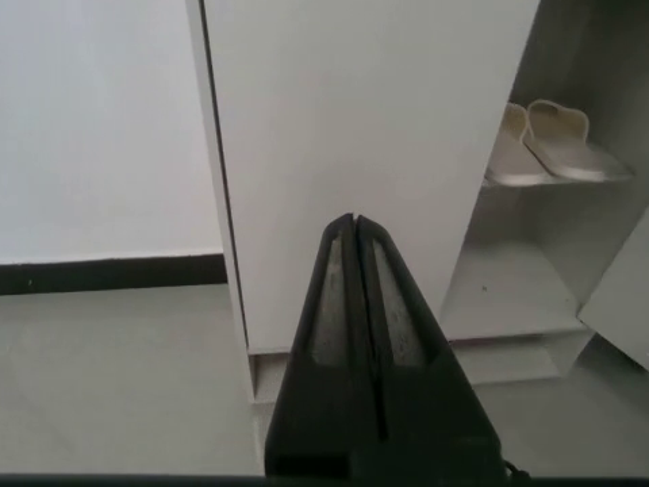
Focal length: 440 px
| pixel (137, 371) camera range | 75 centimeters |
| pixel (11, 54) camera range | 59 centimeters |
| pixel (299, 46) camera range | 33 centimeters |
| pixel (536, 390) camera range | 76 centimeters |
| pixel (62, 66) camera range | 60 centimeters |
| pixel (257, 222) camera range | 44 centimeters |
